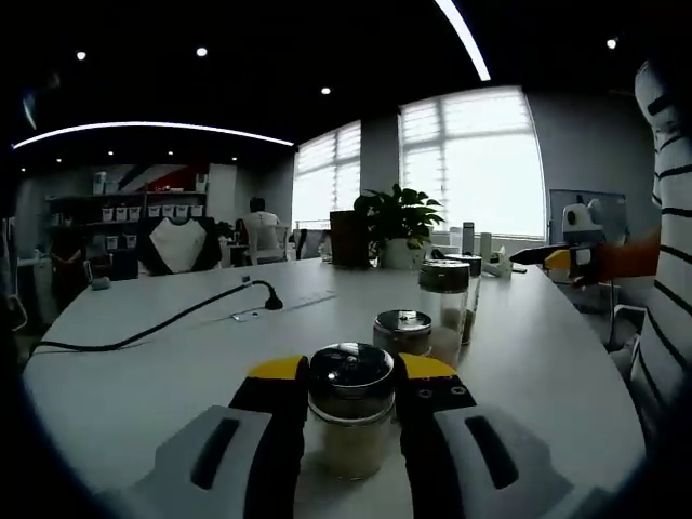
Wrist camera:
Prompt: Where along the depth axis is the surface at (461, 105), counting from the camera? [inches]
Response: 81.0 in

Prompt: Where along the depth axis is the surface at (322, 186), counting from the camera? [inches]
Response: 147.2 in

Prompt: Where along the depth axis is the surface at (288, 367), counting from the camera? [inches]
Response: 3.6 in

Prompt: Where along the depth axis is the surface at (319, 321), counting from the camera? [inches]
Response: 14.7 in

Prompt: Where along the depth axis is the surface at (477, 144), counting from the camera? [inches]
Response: 80.1 in

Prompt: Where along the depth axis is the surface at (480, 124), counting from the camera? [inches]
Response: 77.1 in

